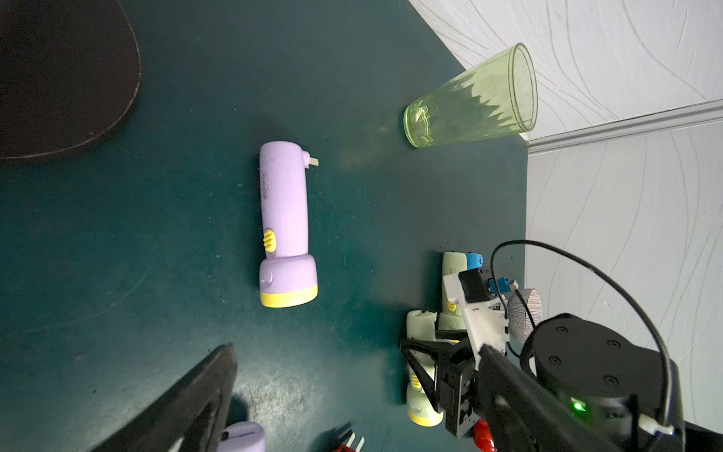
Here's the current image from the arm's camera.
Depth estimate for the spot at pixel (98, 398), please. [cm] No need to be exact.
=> 15 cm
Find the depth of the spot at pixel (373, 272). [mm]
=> 306 mm
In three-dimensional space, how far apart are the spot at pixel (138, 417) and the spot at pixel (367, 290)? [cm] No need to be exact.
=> 25 cm
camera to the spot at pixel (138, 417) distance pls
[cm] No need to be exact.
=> 6 cm
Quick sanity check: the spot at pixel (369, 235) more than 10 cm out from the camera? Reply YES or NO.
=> YES
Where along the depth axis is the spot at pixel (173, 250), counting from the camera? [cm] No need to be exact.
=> 18 cm
